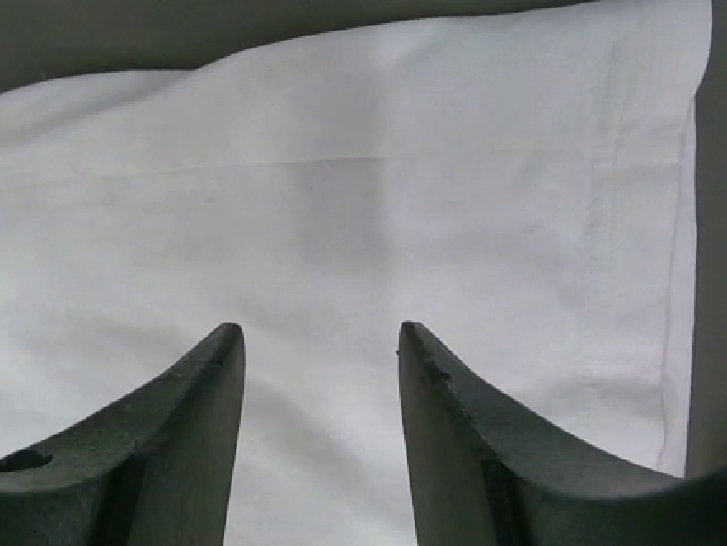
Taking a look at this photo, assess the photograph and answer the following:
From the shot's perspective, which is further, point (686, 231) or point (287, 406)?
point (287, 406)

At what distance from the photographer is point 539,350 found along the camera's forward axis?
22.2cm

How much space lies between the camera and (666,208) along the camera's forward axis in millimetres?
206

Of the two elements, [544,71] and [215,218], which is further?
[215,218]

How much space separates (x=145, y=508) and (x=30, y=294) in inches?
7.37

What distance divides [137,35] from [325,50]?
2.42 inches

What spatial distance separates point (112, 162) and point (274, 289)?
6.9 centimetres

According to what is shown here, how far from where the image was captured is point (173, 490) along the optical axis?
0.080m

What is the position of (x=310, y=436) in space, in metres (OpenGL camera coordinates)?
(-0.019, -0.059, -0.237)

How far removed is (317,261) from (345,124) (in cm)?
4.7

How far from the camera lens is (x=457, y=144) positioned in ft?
0.671

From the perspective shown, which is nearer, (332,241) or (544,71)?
(544,71)

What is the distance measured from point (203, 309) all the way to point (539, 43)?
14.1 centimetres

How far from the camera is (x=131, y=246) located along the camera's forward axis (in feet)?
0.726

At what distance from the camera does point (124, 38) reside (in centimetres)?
20.2

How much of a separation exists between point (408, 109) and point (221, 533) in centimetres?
13.6

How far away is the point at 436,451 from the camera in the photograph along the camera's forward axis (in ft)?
0.328

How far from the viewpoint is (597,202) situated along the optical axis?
8.13 inches

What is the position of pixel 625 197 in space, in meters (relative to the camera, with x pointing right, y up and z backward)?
(0.082, 0.024, -0.206)

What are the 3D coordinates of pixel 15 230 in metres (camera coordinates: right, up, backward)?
(-0.122, 0.015, -0.220)

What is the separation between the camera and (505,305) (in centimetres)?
21.9
